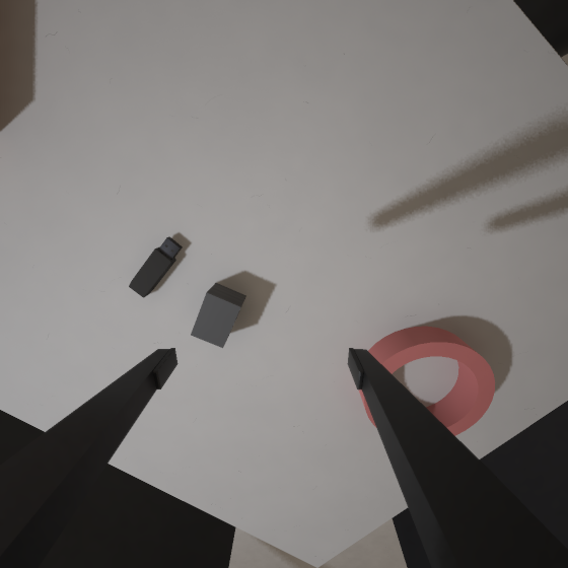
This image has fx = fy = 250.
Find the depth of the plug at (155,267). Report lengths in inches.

It's about 7.3 inches away.

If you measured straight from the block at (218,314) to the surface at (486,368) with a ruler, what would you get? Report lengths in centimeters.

Around 20.6 centimeters, point to point.

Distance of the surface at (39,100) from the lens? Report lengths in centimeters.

Depth: 16.1 centimeters.

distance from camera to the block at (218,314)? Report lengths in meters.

Somewhere near 0.182 meters.

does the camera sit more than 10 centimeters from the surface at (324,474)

yep

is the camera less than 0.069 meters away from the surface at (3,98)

nope

